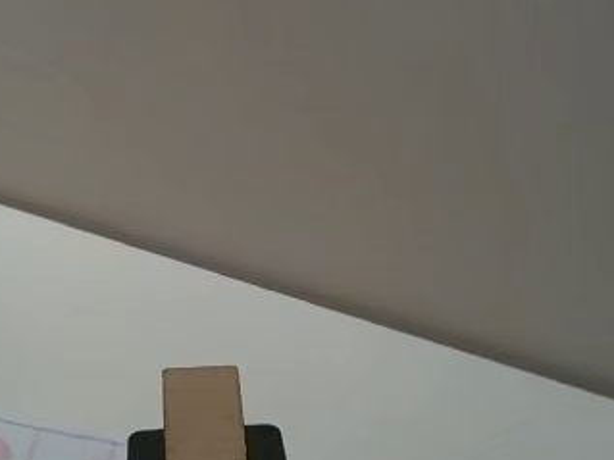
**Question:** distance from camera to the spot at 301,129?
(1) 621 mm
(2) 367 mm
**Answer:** 2

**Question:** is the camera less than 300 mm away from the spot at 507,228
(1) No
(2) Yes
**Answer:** 1

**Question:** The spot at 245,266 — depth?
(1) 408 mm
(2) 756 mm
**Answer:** 1

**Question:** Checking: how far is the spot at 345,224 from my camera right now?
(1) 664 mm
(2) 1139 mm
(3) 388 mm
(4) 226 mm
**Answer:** 3

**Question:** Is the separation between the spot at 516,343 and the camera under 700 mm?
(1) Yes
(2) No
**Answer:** 1

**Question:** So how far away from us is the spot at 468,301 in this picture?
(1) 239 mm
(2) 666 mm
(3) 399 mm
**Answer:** 3

